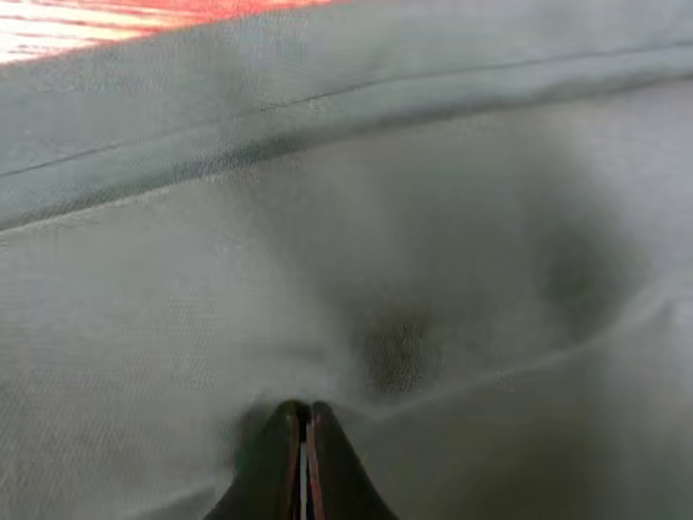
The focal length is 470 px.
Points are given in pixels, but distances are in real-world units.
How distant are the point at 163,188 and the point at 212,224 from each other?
0.013m

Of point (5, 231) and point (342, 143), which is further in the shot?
point (342, 143)

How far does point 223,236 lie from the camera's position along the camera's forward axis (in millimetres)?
102

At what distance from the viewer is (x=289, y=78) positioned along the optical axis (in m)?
0.106

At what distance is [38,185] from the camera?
90 millimetres

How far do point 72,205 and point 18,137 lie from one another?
0.017 m

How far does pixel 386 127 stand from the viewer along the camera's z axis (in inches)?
4.54

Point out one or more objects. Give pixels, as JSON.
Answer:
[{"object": "green cloth", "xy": [134, 289]}]

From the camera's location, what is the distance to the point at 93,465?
0.090 metres

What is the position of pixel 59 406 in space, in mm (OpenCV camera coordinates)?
(-58, 29, 89)

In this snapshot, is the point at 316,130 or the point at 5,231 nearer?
the point at 5,231

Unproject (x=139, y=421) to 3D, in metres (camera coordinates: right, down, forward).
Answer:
(-0.043, 0.033, 0.094)

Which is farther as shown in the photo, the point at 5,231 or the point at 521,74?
the point at 521,74

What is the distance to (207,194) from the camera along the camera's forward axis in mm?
103

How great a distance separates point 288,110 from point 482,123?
2.01 inches

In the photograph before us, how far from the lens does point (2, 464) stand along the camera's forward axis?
8.5 centimetres

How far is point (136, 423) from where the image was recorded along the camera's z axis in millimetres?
93

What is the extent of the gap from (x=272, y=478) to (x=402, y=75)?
0.310ft
